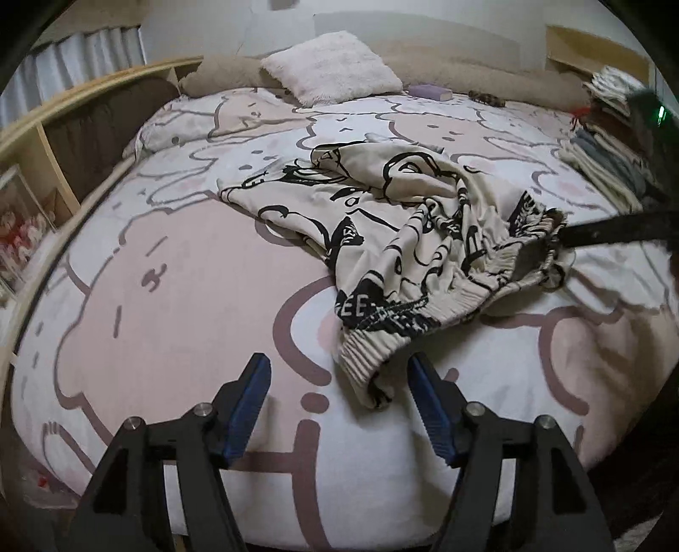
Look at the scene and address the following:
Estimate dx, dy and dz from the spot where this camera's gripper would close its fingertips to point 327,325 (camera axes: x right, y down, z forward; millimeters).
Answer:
(-5, -13, 31)

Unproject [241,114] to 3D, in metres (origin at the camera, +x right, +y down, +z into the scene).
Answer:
(-0.250, -0.461, 0.535)

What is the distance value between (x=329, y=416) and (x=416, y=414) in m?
0.046

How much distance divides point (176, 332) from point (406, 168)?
0.853ft

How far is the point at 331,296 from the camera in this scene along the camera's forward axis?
178mm

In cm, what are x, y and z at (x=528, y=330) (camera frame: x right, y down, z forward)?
(13.5, 2.8, 14.4)

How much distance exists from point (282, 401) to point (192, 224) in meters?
0.235

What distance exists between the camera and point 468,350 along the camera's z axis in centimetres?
14.3

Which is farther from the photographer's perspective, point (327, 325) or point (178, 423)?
point (327, 325)

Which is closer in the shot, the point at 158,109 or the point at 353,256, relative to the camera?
the point at 353,256

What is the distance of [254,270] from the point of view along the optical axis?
201 millimetres

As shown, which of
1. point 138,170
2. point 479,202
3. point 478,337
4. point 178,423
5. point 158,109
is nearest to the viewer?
point 178,423

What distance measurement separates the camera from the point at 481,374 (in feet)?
0.431

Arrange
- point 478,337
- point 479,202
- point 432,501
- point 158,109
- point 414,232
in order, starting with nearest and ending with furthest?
point 432,501 < point 478,337 < point 414,232 < point 479,202 < point 158,109

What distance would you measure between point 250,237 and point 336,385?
0.165 m

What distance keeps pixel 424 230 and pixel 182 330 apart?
196mm

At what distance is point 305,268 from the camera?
0.200 m

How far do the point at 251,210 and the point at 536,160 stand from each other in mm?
515

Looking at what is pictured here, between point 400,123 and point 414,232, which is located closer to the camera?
point 414,232

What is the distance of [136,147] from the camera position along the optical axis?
475 millimetres

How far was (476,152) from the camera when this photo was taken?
35.2 centimetres

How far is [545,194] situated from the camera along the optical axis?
26.0cm

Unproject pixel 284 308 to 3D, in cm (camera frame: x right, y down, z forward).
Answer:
(-3.5, 1.2, 17.3)

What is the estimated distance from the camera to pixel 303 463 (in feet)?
0.353

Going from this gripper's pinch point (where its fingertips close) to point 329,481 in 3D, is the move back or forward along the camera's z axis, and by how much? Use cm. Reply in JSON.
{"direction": "back", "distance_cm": 2.9}

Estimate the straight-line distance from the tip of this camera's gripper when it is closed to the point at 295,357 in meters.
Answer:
0.030

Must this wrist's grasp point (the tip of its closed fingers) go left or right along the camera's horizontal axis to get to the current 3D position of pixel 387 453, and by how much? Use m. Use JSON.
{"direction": "right", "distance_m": 0.025}
